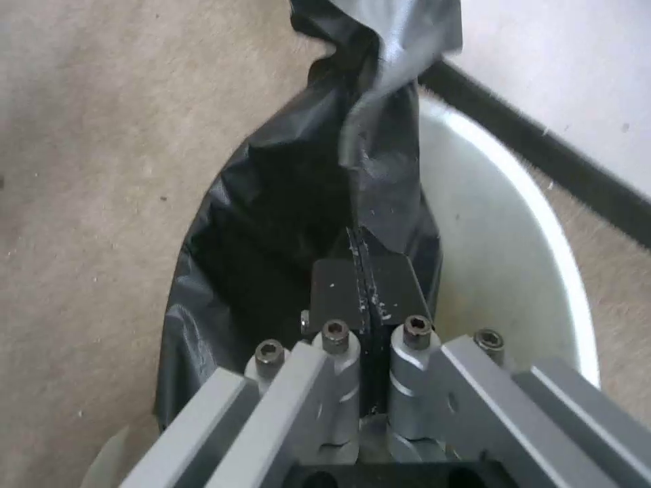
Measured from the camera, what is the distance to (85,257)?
0.52 metres

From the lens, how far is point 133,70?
606 mm

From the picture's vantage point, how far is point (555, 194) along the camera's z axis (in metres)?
0.50

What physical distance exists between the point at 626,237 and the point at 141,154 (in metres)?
0.77

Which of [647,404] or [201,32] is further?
[201,32]

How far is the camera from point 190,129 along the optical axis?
1.889 ft

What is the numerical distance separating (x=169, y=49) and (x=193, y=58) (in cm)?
5.0

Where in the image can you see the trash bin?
[516,230]

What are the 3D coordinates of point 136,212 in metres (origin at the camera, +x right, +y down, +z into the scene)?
(-0.311, -0.040, 0.540)

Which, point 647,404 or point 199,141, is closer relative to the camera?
point 647,404

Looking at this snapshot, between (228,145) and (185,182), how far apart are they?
0.09 meters

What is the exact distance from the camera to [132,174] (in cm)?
55.7

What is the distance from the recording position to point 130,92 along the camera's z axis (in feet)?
1.95

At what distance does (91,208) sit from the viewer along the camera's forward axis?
544mm

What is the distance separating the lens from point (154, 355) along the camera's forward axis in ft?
1.57

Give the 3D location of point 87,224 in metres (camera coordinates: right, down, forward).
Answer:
(-0.392, -0.026, 0.538)

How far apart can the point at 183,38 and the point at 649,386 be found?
2.751 ft
